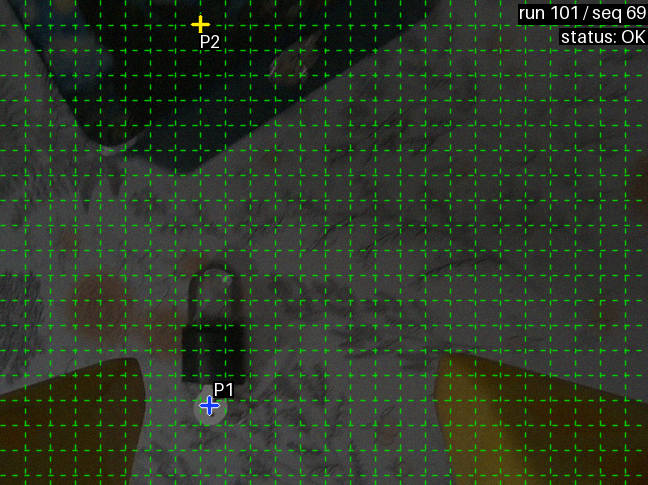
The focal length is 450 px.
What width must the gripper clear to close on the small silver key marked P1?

18 mm.

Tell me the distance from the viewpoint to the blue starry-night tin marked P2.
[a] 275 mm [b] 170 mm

b

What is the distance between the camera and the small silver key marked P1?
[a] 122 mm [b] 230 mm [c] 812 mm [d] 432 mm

b

